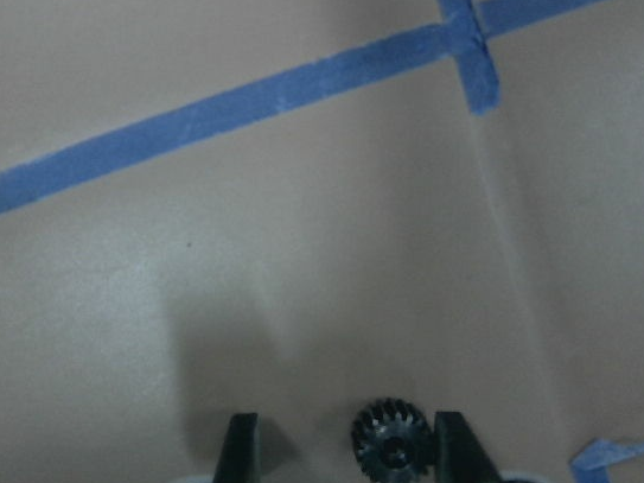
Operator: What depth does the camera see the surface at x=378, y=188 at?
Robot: 15.0cm
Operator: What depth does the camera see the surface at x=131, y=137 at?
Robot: 14.3cm
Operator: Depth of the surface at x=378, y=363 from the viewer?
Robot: 15.6cm
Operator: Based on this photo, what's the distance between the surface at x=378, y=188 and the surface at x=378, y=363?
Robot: 4.9cm
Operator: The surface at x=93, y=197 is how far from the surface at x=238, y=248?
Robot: 4.1cm
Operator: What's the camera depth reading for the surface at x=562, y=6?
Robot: 14.9cm
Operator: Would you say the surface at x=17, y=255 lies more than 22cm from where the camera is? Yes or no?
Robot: no
